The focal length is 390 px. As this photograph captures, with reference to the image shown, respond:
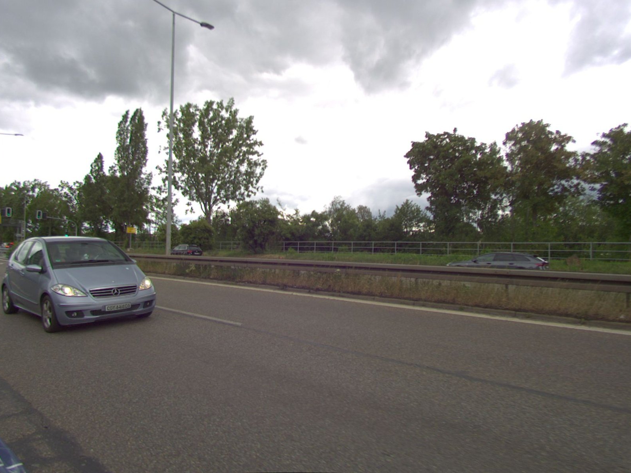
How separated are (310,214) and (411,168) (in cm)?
1331

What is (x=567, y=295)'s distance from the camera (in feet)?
25.0

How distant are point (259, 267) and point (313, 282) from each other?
9.37 ft

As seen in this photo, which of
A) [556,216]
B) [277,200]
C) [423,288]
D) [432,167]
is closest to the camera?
[423,288]

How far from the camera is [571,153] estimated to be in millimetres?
26389

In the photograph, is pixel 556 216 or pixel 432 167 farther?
pixel 432 167

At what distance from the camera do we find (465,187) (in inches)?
1264

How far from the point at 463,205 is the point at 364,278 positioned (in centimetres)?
2545

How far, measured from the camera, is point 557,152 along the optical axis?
2667cm

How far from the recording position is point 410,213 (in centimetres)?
4075

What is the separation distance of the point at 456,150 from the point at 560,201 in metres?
8.20

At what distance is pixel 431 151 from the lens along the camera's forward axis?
32642mm

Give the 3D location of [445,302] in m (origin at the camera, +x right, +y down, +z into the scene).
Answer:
(2.69, 1.35, 8.37)

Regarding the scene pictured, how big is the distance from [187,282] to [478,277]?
8.83 meters

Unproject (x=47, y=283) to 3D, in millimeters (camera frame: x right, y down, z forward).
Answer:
(-4726, 804, 6691)

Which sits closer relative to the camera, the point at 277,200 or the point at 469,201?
the point at 469,201

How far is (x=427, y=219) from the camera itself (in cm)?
3752

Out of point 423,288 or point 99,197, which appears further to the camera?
point 99,197

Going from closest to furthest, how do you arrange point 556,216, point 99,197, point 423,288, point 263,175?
point 423,288
point 556,216
point 263,175
point 99,197

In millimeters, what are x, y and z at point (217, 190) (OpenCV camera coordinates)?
(-12816, -5831, 50539)

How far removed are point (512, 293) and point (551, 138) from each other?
80.4ft

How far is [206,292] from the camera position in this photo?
1055 cm

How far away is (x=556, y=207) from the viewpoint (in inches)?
1258
